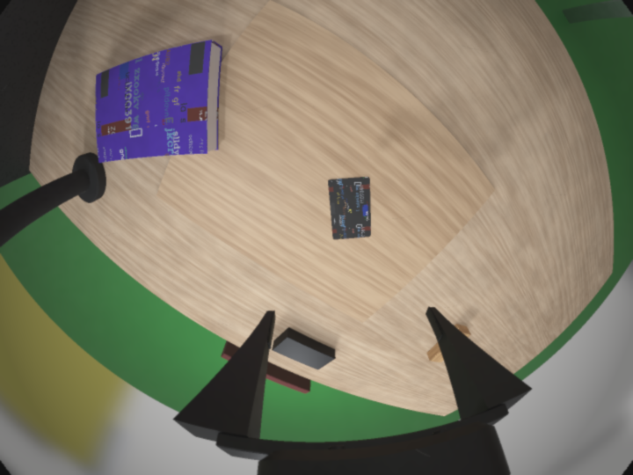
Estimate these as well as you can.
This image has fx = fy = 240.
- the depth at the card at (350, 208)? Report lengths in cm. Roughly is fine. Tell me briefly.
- I'd say 31 cm.
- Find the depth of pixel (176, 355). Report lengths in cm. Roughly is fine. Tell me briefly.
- Around 192 cm.
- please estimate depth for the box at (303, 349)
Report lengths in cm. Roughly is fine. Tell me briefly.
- 42 cm or so.
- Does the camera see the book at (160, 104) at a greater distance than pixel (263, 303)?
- No.
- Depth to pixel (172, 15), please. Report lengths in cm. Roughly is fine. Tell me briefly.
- The camera is 19 cm from pixel (172, 15).
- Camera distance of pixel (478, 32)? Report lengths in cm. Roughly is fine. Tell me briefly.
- It's about 19 cm away.
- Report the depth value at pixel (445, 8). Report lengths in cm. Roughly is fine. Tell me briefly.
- I'd estimate 18 cm.
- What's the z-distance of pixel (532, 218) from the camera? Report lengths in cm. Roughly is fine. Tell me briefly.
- I'd estimate 31 cm.
